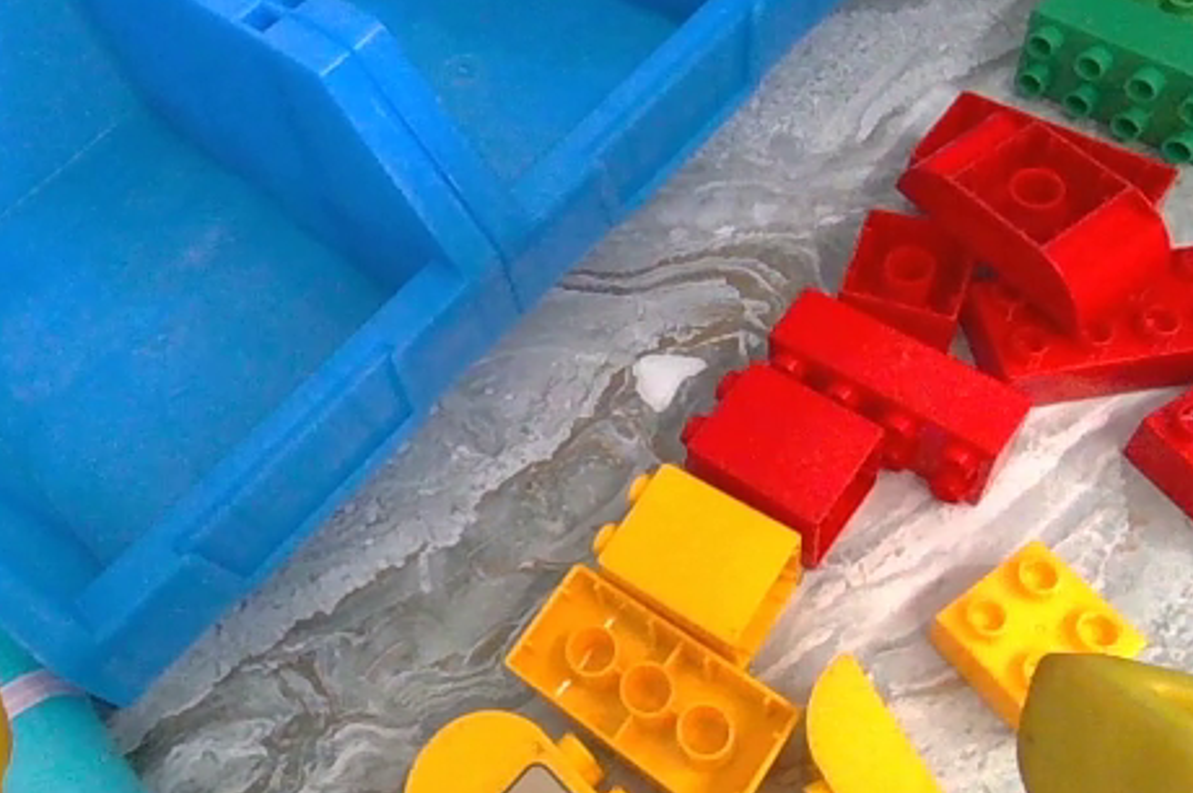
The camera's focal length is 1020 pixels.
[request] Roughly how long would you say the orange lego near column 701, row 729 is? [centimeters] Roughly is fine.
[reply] 6 cm
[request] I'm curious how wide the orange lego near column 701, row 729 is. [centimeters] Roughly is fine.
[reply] 3 cm
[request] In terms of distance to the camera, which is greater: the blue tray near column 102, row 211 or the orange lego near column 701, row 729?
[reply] the blue tray
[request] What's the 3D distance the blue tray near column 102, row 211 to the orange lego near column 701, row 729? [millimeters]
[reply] 295 mm
